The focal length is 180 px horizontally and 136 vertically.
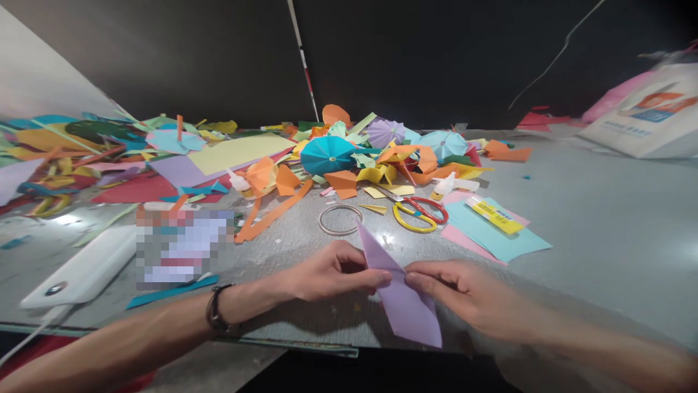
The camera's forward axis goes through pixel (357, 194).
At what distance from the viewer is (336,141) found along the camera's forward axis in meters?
0.412

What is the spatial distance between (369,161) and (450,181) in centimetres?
19.2

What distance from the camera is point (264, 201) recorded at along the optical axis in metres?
0.399

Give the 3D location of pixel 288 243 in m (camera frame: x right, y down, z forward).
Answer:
(-0.122, 0.115, 0.311)

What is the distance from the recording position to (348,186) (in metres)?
0.417

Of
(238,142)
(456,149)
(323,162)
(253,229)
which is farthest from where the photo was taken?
(238,142)

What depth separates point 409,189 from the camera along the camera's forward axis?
16.41 inches

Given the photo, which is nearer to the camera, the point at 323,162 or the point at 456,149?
the point at 323,162

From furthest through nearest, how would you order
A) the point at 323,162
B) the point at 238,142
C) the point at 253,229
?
the point at 238,142 > the point at 323,162 > the point at 253,229

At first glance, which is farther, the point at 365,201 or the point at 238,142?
the point at 238,142

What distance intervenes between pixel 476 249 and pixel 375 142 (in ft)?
1.359

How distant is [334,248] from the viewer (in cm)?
20.4

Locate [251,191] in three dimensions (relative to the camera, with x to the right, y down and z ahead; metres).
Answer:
(-0.231, -0.008, 0.382)

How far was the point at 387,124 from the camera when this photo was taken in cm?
51.6

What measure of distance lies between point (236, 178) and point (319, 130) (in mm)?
306

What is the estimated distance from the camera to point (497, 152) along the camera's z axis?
0.526m

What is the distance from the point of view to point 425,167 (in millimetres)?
407

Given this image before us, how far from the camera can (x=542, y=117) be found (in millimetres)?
814

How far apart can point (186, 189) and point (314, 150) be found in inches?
12.64

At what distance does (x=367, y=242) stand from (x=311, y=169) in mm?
298

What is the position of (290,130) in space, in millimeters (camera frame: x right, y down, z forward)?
(-258, -327, 684)

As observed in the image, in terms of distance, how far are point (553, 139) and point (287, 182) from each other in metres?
0.955
